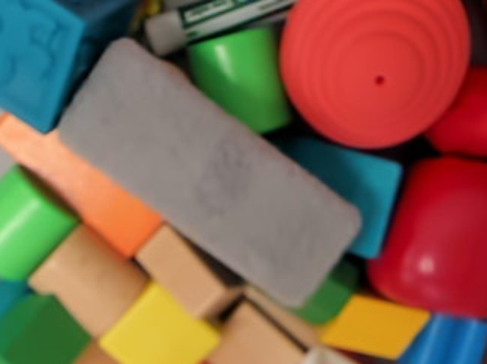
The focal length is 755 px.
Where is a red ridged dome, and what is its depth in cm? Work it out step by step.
Location: (374, 48)
Edge pixels: (280, 50), (469, 50)
Span in the image = 469 − 280 = 189 px
Physical span ≈ 7.8 cm
Distance = focal length × physical span ÷ span in the image = 755 × 7.8 ÷ 189 = 31.2 cm
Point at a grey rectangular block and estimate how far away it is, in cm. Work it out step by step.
Location: (205, 168)
Edge pixels: (85, 82), (335, 266)
Span in the image = √((335 − 85)² + (266 − 82)²) = 310 px
Physical span ≈ 12.8 cm
Distance = focal length × physical span ÷ span in the image = 755 × 12.8 ÷ 310 = 31.2 cm
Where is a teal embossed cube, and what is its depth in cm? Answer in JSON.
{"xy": [37, 20], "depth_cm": 29.0}
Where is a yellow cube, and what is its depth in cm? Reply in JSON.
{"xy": [159, 337], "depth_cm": 37.2}
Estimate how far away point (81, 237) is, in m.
0.37
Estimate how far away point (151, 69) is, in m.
0.30
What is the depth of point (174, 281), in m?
0.36
